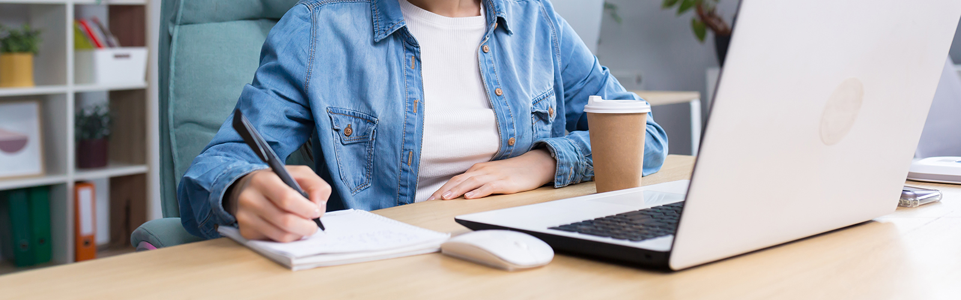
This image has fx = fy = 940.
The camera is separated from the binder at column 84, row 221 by 315.7 centimetres.
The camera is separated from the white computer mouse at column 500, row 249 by 83.7 centimetres.
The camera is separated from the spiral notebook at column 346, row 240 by 91.5 centimetres.
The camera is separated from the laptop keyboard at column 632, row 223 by 91.2 centimetres.
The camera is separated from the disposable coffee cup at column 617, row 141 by 119.0 centimetres.
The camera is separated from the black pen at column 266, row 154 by 87.7 centimetres.
